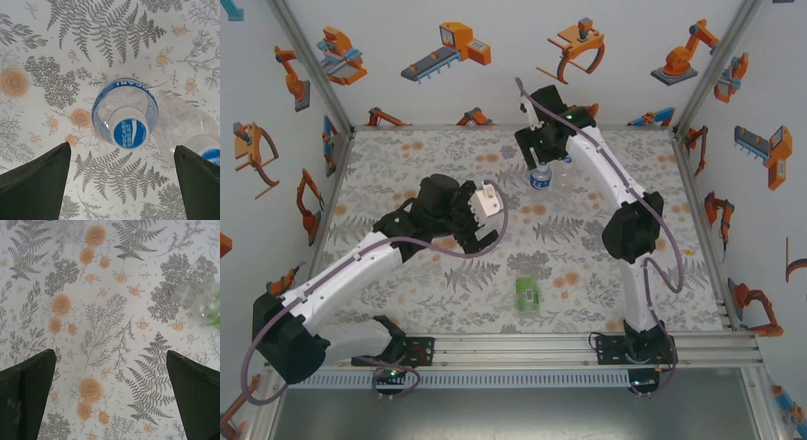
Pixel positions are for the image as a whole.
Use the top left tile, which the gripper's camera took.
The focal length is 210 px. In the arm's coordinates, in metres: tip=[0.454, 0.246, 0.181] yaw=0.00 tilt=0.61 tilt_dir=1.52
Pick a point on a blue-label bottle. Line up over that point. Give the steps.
Blue-label bottle: at (105, 109)
Going straight down, the gripper lands at: (122, 143)
Error right in the image ≈ -0.014 m
Error up in the image ≈ 0.019 m
Image right, in the arm's axes = (cos(yaw), sin(yaw)) = (cos(0.00), sin(0.00)) = (1.000, 0.000)
Image up, in the arm's axes = (-sin(yaw), cos(yaw)) = (0.000, 1.000)
Move = error right × image right + error up × image up = -0.014 × (1.000, 0.000) + 0.019 × (0.000, 1.000) = (-0.014, 0.019) m
Goal = tip + move = (0.454, 0.246) + (-0.014, 0.019) = (0.440, 0.265) m
Distance to move = √((-0.014)² + 0.019²) = 0.024 m
Lined up to begin with (within 0.02 m)? 0.024 ≥ 0.02, so no
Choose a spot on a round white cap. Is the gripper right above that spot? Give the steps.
Round white cap: at (130, 131)
Going straight down, the gripper lands at: (122, 143)
Error right in the image ≈ 0.006 m
Error up in the image ≈ 0.009 m
Image right, in the arm's axes = (cos(yaw), sin(yaw)) = (cos(0.00), sin(0.00)) = (1.000, 0.000)
Image up, in the arm's axes = (-sin(yaw), cos(yaw)) = (0.000, 1.000)
Move = error right × image right + error up × image up = 0.006 × (1.000, 0.000) + 0.009 × (0.000, 1.000) = (0.006, 0.009) m
Goal = tip + move = (0.454, 0.246) + (0.006, 0.009) = (0.460, 0.255) m
Distance to move = √(0.006² + 0.009²) = 0.011 m
Lined up (within 0.02 m)? 0.011 < 0.02, so yes
